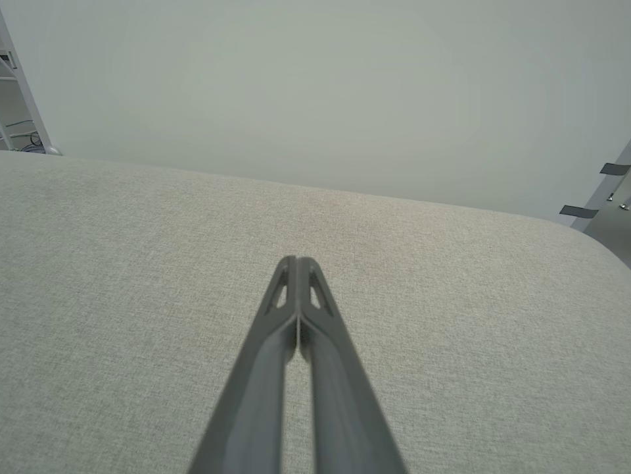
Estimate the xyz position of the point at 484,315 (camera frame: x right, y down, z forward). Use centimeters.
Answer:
(14.7, 6.9, 29.3)

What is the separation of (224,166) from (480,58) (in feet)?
1.645

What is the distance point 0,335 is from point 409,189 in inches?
25.22

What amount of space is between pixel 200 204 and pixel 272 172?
32.4cm

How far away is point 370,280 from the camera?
0.306 meters

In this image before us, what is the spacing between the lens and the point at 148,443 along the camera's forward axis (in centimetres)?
18.0

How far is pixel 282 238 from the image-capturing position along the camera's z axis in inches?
13.29

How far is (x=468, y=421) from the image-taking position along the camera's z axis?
0.713 feet

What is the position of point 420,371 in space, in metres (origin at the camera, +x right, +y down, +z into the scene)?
(0.075, 0.097, 0.239)

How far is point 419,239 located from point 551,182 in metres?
0.423

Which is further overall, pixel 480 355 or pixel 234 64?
pixel 234 64

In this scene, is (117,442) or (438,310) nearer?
(117,442)

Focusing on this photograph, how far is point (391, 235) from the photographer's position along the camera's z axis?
37.1 centimetres

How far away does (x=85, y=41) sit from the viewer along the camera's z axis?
0.560 metres

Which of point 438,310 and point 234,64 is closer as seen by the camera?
point 438,310

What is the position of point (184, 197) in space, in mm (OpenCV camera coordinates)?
(-160, -48, 381)

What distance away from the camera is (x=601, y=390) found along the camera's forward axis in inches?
9.93

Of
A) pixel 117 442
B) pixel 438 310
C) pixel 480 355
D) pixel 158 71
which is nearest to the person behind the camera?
pixel 117 442

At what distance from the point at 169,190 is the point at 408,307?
0.310 metres

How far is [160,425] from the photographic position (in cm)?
18.8

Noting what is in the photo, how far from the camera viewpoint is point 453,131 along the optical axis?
590mm

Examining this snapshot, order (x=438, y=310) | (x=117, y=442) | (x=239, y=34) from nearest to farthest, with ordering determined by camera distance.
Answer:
(x=117, y=442)
(x=438, y=310)
(x=239, y=34)

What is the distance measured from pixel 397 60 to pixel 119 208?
1.548 feet
